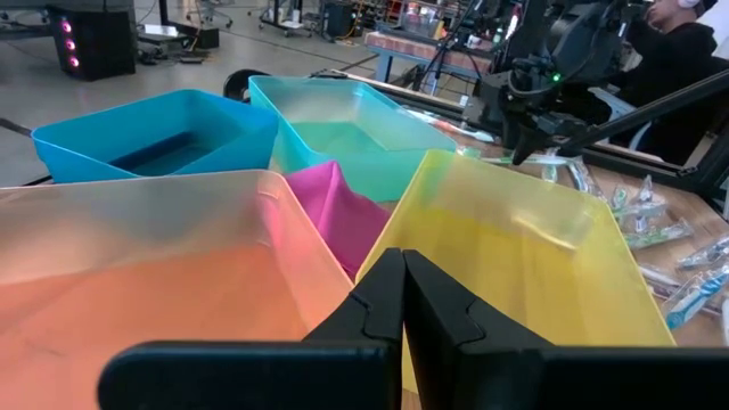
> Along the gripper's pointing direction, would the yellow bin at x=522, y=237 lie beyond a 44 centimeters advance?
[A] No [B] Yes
A
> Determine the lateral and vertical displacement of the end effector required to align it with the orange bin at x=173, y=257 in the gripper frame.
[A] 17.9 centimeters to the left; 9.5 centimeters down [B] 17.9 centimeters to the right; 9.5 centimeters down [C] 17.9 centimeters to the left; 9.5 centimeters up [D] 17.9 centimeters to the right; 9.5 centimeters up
A
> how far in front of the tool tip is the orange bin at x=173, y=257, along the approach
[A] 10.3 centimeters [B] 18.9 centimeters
B
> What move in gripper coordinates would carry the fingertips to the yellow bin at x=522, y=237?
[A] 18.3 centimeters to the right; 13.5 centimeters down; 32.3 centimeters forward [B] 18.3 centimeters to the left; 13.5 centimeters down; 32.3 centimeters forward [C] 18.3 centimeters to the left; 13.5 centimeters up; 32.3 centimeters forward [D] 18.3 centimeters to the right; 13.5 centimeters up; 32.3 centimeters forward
A
